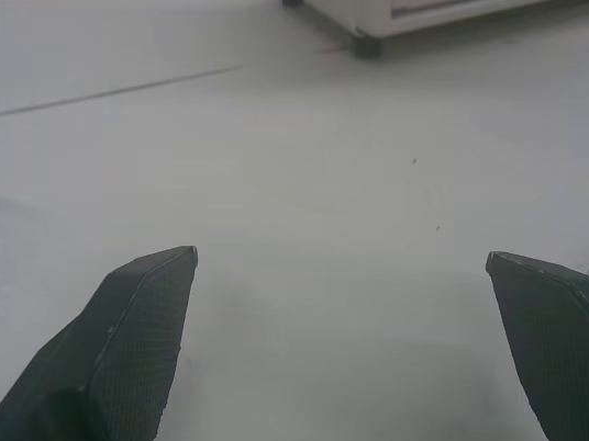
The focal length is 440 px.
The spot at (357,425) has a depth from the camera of 9 cm.
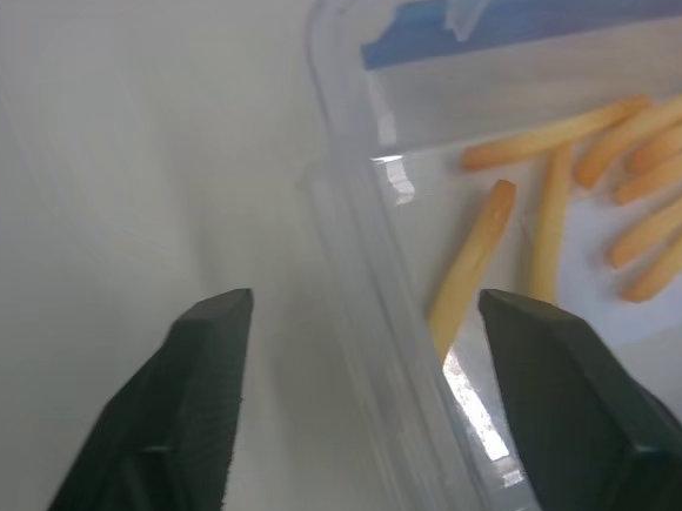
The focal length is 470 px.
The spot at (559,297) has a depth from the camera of 14 cm.
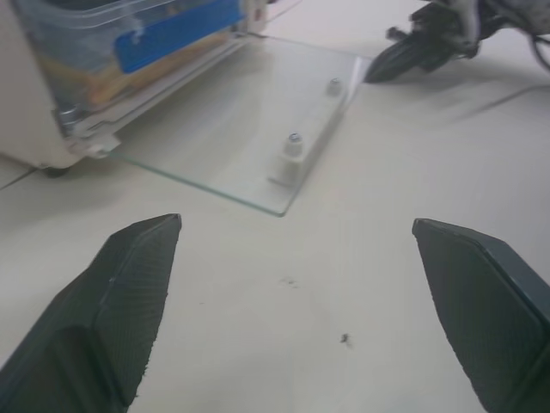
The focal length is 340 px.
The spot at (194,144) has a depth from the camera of 26 cm.
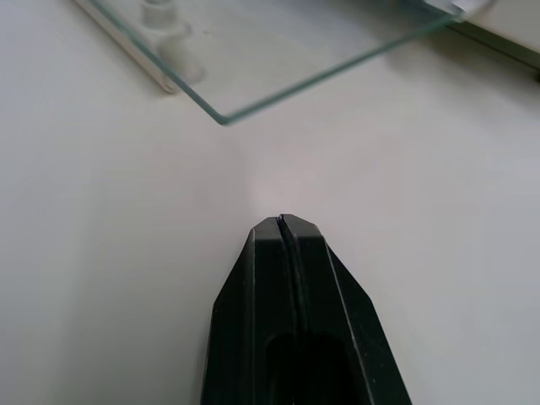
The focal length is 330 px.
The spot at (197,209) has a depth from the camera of 10 cm.
